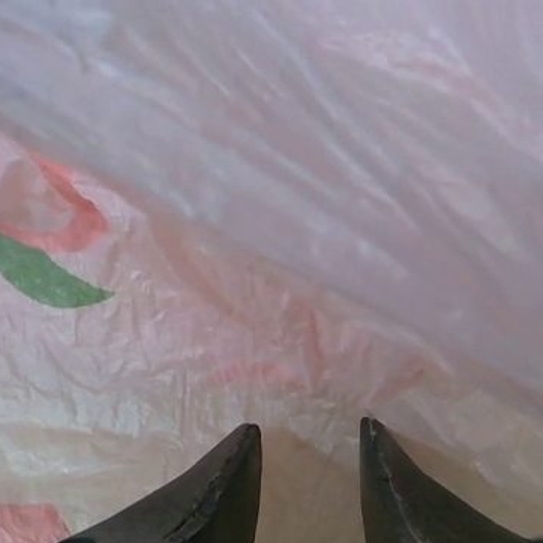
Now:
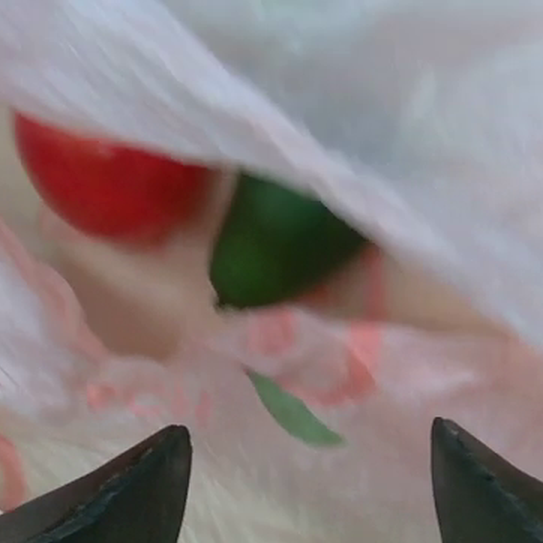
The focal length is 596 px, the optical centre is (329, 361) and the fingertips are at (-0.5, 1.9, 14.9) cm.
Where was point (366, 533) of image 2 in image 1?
[163, 412]
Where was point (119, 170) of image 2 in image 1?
out of view
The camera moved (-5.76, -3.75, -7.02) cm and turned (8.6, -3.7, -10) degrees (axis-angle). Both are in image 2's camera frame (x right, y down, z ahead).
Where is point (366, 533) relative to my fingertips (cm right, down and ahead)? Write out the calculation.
Same point in image 1: (163, 412)
Lens distortion: small
Without the rotation = (163, 412) rotated by (-8.6, 3.7, 10) degrees = (187, 475)
Disparity in x = 187 − 366 = -179 px
Pixels from centre = 187 − 329 = -142 px
Depth = (focal length × move right − pixels from centre × move ahead) / disparity = (596 × (-5.76) − (-142) × (-7.02)) / (-179) = (-3432.96 − 996.84) / (-179) = -4429.8 / (-179) = 24.7 cm
Right of the camera = (x − centre x) × depth / focal length = (366 − 329) × 24.7 / 596 = 1.5 cm
Down from the camera = (y − centre y) × depth / focal length = (533 − 361) × 24.7 / 596 = 7.1 cm
From the fingertips = (right, down, depth) − fingertips = (1.5, 7.1, 24.7) − (-0.5, 1.9, 14.9) = (2.0, 5.2, 9.8) cm
Between the fingers? no
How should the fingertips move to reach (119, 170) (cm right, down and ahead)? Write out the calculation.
Same point in image 1: out of view, so can't triangulate
Estimated depth ≈ 24.6 cm
Right of the camera ≈ -8.8 cm
Down from the camera ≈ -8.0 cm
From the fingertips = (right, down, depth) − fingertips = (-8.8, -8.0, 24.6) − (-0.5, 1.9, 14.9) = (-8.3, -9.9, 9.7) cm
Between the fingers? no
